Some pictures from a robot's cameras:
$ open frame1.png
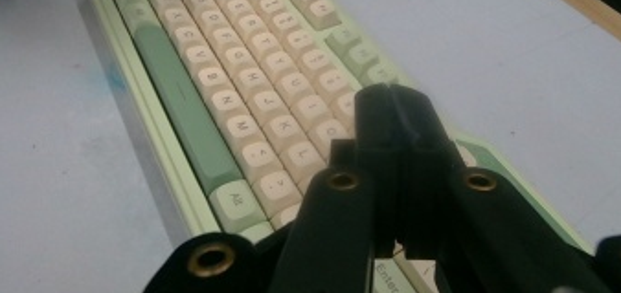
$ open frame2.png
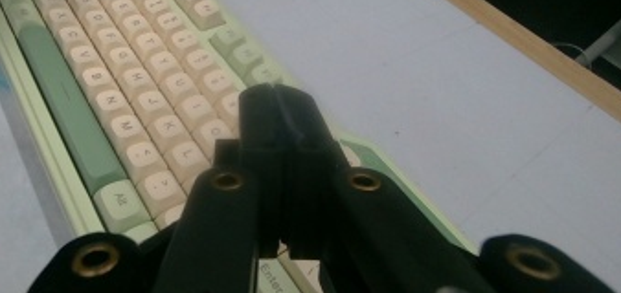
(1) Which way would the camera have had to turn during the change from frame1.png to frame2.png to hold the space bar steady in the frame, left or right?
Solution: Left.
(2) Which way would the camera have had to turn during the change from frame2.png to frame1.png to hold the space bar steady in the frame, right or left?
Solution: Right.
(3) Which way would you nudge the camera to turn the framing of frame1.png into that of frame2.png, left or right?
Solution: Right.
